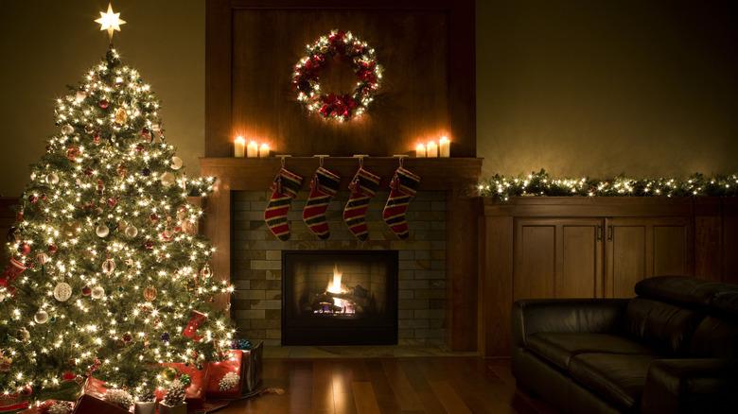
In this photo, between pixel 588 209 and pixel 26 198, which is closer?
pixel 26 198

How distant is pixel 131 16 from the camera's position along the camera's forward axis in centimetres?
548

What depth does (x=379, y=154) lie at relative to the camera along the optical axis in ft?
17.9

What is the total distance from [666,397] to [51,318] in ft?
10.5

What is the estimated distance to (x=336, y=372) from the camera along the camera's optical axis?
4.56 m

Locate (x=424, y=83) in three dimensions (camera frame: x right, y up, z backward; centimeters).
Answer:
(50, 111, -546)

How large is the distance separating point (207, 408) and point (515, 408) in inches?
74.2

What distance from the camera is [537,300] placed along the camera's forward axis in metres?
4.14

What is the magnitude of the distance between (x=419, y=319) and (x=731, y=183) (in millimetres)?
2958

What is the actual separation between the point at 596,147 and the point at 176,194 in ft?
12.8

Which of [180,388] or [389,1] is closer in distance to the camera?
[180,388]

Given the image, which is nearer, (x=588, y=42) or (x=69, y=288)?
(x=69, y=288)

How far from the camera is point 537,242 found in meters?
5.07

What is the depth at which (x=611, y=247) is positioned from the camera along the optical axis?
16.8 ft

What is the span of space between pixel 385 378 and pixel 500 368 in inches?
37.3

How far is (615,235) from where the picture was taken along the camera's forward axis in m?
5.12

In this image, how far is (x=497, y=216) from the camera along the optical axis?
5016mm

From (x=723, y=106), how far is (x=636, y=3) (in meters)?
1.31

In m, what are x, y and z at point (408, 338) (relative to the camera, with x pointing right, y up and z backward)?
(0.36, -1.21, -5.55)

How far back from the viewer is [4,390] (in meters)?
3.46

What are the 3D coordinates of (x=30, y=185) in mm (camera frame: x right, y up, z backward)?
(-2020, 127, -3623)
